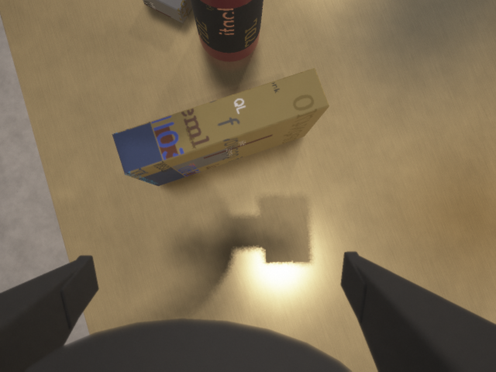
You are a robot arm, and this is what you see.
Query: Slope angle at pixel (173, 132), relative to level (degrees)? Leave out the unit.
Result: 0
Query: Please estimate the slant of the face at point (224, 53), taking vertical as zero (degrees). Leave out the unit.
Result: 1
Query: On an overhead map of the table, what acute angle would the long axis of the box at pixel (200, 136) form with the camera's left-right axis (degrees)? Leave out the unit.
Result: 19
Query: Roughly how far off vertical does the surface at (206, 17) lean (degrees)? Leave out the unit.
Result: 0
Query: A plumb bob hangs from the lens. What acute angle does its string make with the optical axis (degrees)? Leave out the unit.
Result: 6
